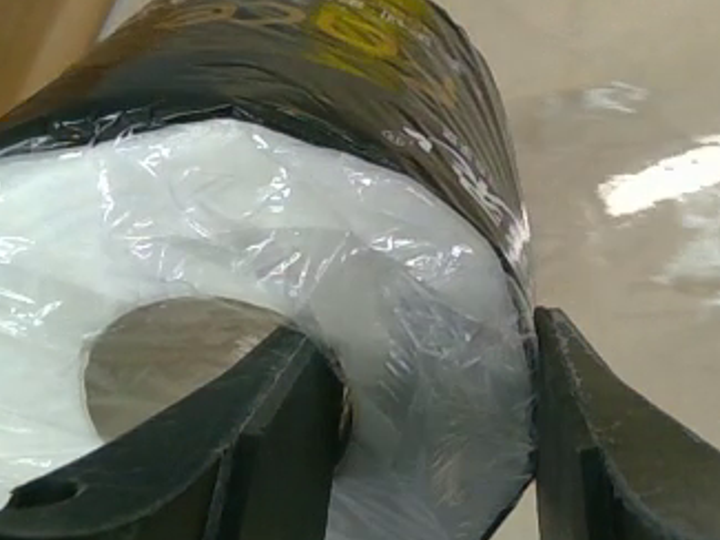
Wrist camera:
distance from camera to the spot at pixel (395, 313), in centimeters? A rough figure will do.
Approx. 12 cm
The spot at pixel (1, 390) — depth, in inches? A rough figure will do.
Approx. 5 in
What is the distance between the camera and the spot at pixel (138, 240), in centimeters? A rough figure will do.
Approx. 12 cm
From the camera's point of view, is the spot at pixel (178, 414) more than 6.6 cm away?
Yes
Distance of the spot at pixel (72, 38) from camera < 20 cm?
No
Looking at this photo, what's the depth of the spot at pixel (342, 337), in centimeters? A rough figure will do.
Approx. 12 cm
